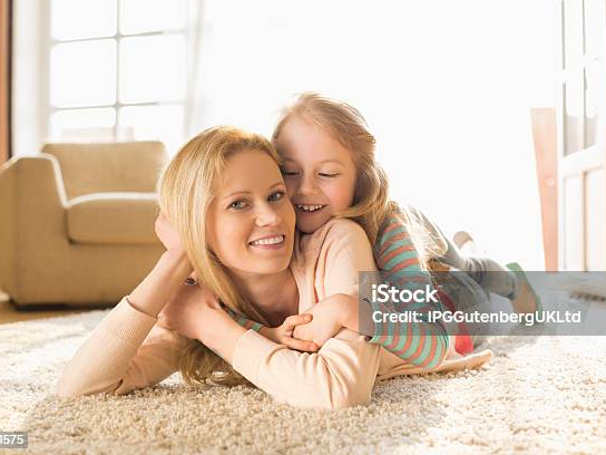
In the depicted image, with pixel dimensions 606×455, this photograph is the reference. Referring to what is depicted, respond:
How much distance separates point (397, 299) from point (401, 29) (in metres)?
2.74

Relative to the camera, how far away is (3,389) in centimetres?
128

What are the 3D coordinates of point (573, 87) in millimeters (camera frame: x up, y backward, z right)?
(657, -3274, 1269)

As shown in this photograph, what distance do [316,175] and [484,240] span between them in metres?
2.49

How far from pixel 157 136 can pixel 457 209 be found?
201 centimetres

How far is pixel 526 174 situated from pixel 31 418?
3.01 meters

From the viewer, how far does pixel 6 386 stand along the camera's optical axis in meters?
1.31

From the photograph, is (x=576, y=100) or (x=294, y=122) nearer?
(x=294, y=122)

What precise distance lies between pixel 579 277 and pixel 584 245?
140 millimetres

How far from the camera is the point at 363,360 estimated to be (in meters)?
1.05

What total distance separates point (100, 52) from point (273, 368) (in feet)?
13.3

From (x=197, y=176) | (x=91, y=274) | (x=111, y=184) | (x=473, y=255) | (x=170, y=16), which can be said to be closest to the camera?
(x=197, y=176)

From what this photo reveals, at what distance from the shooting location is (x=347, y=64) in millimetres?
3807

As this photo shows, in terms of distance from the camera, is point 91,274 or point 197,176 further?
point 91,274

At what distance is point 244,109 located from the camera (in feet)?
13.3

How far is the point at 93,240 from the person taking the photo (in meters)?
2.99

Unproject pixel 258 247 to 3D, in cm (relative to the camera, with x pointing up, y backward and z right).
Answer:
(-3, -115, -7)

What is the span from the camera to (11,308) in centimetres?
307

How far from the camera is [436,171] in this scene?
367 centimetres

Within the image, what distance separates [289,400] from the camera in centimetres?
107

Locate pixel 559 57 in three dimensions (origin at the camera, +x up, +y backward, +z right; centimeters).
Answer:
(83, -340, 125)

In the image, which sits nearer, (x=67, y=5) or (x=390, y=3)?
(x=390, y=3)

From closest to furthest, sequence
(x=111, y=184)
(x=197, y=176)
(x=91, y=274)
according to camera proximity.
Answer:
(x=197, y=176), (x=91, y=274), (x=111, y=184)
